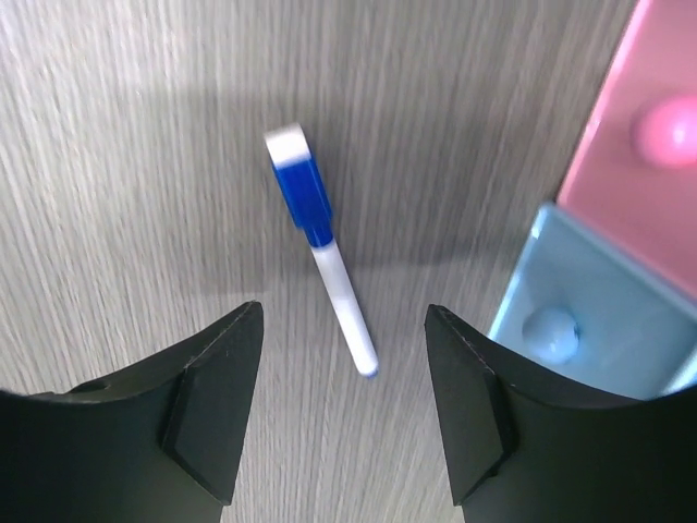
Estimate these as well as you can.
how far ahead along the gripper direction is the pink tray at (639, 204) 1.4 cm.
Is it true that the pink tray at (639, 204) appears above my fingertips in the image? Yes.
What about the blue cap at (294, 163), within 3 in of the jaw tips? Yes.
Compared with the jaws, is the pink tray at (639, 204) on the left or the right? Right.
